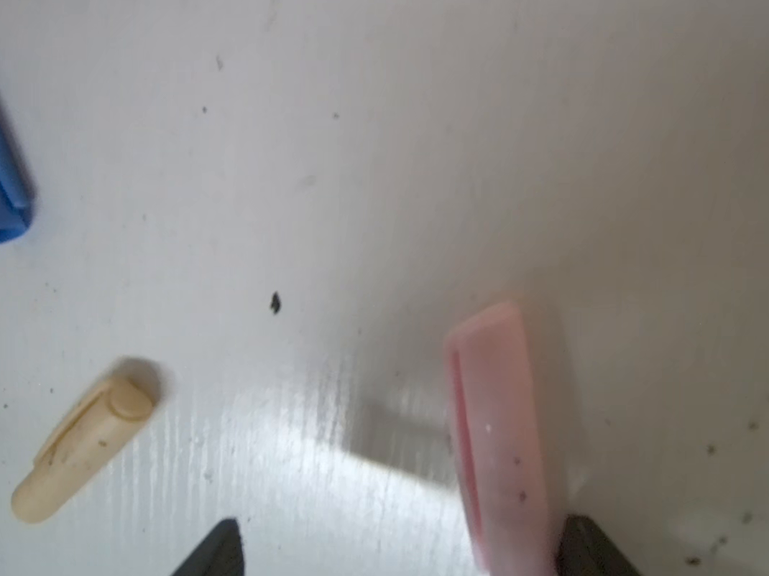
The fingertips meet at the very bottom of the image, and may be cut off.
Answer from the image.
How far sideways, vertically and forward or back is the pink cap from the tool tip?
That's 0.9 inches to the right, 0.4 inches up and 0.4 inches forward.
